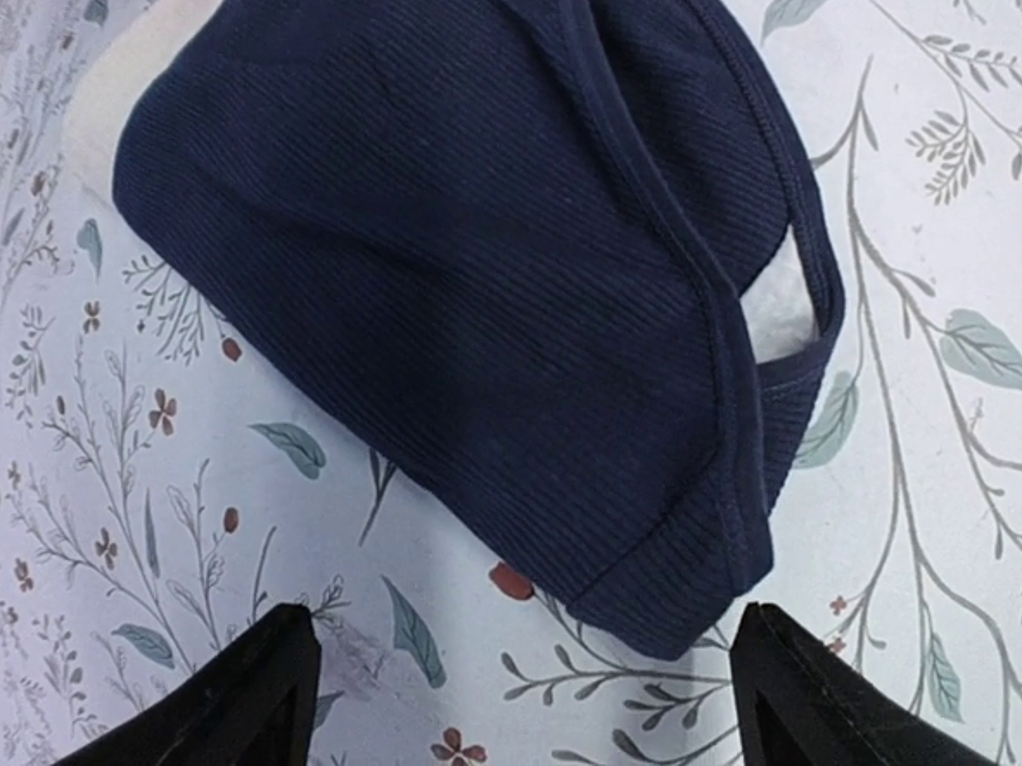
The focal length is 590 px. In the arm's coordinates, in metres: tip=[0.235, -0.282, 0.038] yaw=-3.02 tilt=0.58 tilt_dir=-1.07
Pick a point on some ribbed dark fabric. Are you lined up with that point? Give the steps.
Ribbed dark fabric: at (478, 177)
Where the gripper would land: (551, 601)
Gap right in the image ~ -0.017 m
Gap up in the image ~ 0.093 m
Image right, in the arm's axes = (cos(yaw), sin(yaw)) = (cos(-3.02), sin(-3.02)) = (-0.993, -0.121)
Image up, in the arm's axes = (-sin(yaw), cos(yaw)) = (0.121, -0.993)
Move = gap right * image right + gap up * image up = -0.017 * (-0.993, -0.121) + 0.093 * (0.121, -0.993) = (0.028, -0.090) m
New position = tip + move = (0.235, -0.282) + (0.028, -0.090) = (0.263, -0.372) m
Length of the move = sqrt(0.028**2 + (-0.090)**2) = 0.094 m
Lined up (within 0.02 m)? 0.094 >= 0.02, so no
